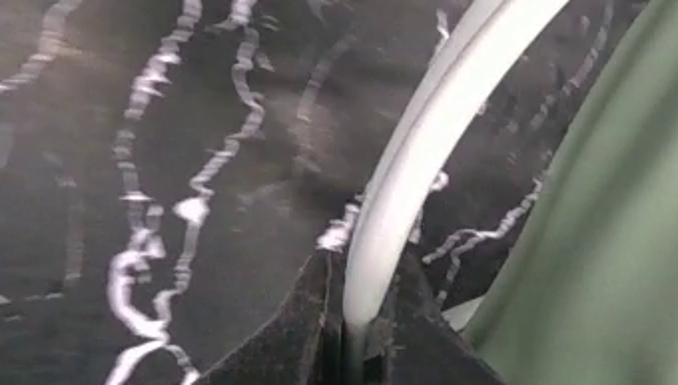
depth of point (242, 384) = 9.2cm.
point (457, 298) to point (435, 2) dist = 9.2cm.
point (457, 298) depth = 26.5cm.
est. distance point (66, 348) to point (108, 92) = 7.6cm.
